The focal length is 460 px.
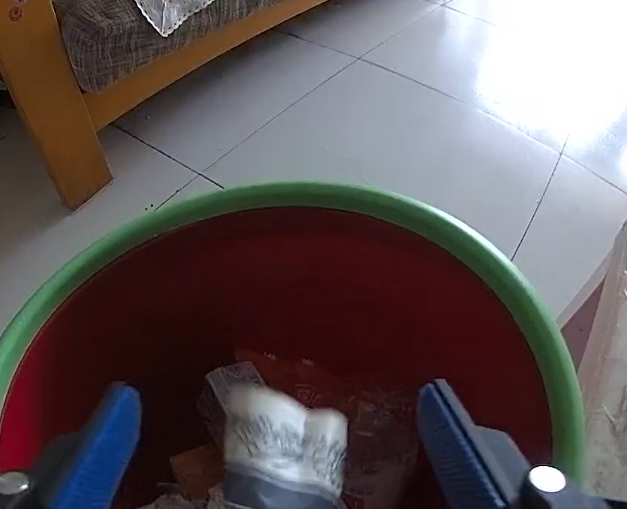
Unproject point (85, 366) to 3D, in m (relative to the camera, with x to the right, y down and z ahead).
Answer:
(-0.113, 0.056, 0.206)

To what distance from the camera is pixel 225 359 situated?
11.76 inches

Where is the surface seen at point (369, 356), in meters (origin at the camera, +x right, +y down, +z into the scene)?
(0.034, 0.060, 0.267)

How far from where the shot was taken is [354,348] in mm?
272

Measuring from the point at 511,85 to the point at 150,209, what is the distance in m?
1.004

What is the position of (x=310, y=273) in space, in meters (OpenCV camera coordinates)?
(-0.002, 0.010, 0.247)

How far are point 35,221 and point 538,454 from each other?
0.931 m

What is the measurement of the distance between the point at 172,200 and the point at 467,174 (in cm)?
59.4

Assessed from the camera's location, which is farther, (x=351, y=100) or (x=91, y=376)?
(x=351, y=100)

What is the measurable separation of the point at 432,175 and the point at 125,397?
879 mm

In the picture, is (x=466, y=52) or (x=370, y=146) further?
(x=466, y=52)

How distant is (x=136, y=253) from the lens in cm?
20.9

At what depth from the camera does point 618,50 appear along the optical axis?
1.437 meters

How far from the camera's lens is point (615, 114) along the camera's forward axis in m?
1.129

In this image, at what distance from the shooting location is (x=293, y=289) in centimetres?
25.7

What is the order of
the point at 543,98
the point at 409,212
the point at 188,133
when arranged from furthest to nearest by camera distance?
the point at 543,98
the point at 188,133
the point at 409,212

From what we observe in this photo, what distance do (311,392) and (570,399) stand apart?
18.4cm

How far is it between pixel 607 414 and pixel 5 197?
1075 mm

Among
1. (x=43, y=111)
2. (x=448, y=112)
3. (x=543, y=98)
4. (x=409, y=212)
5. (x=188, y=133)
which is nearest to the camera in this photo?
(x=409, y=212)

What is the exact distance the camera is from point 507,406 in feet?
0.596

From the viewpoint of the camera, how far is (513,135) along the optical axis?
1007mm

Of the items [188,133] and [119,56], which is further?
[188,133]

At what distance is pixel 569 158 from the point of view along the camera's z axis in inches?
38.35
